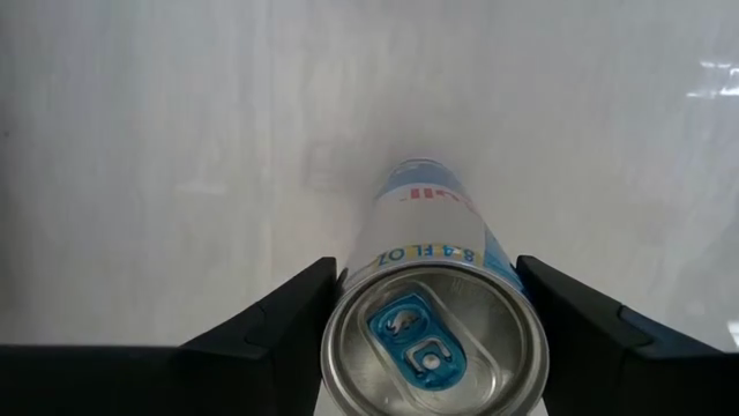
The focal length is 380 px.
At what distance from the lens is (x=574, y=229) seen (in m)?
0.21

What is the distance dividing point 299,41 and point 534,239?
168 millimetres

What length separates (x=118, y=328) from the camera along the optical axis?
0.753 ft

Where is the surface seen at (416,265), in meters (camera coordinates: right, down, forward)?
(0.009, 0.011, 0.076)

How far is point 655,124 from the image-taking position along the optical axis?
0.651 feet

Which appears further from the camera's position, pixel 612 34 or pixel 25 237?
pixel 25 237

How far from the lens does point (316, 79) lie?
0.19m

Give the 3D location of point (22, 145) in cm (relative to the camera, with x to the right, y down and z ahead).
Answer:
(-19.0, -3.7, 20.1)

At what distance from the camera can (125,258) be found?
21.8cm

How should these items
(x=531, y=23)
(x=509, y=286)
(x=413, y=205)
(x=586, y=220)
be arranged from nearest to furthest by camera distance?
1. (x=509, y=286)
2. (x=413, y=205)
3. (x=531, y=23)
4. (x=586, y=220)

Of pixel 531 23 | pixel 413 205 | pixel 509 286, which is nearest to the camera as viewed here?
pixel 509 286

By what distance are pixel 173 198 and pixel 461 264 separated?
0.611 feet

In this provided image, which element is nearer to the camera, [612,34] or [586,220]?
[612,34]

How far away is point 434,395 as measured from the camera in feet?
0.27

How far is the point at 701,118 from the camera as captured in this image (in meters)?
0.20

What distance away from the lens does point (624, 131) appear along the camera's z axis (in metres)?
0.20

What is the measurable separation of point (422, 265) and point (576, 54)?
17.4 centimetres

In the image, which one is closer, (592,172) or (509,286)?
(509,286)

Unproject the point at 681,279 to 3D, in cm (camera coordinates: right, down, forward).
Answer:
(18.5, 4.0, 22.1)

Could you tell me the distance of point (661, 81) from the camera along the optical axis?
0.19 metres

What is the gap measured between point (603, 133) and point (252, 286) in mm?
215

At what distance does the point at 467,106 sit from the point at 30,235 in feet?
0.85

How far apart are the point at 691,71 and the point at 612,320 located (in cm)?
19.8
